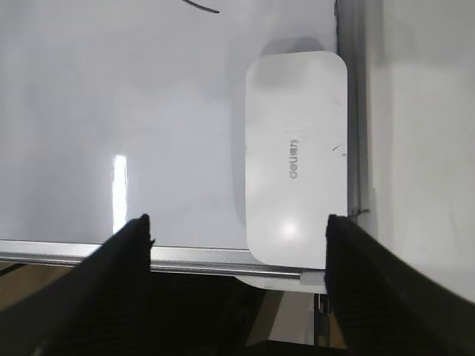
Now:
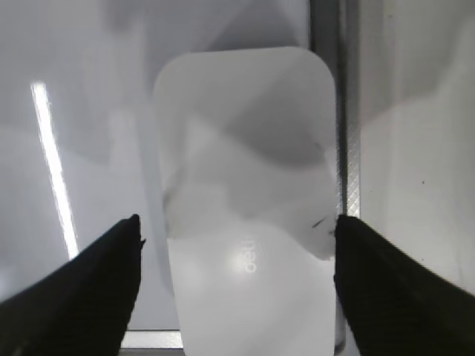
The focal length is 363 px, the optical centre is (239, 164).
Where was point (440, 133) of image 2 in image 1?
[423, 115]
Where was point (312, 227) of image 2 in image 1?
[332, 150]
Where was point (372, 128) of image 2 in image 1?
[377, 111]
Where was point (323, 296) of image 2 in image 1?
[339, 199]
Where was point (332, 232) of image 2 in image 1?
[344, 154]
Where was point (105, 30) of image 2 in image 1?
[222, 52]
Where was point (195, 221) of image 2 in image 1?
[263, 147]
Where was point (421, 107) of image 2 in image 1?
[409, 98]
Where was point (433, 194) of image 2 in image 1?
[422, 157]
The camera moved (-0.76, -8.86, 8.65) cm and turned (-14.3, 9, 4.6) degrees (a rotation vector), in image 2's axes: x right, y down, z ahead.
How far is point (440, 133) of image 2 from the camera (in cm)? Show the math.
Same point in image 1: (423, 115)
Lens distortion: small
Corrected for the turn = (423, 115) rotated by (14.3, -9, -4.6) degrees = (358, 11)
Shift in y = 11 - 133 = -122 px
Pixels from centre = 11 - 164 = -153 px
Depth = (focal length * move down - pixels from centre * move ahead) / shift = (363 * (-8.86) - (-153) * 8.65) / (-122) = (-3216.18 - (-1323.45)) / (-122) = -1892.73 / (-122) = 15.5 cm
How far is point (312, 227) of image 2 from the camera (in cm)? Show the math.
Same point in image 1: (332, 150)
Lens distortion: small
Corrected for the turn = (332, 150) rotated by (14.3, -9, -4.6) degrees = (270, 53)
Shift in y = 53 - 227 = -174 px
Pixels from centre = 53 - 164 = -111 px
Depth = (focal length * move down - pixels from centre * move ahead) / shift = (363 * (-8.86) - (-111) * 8.65) / (-174) = (-3216.18 - (-960.15)) / (-174) = -2256.03 / (-174) = 13.0 cm
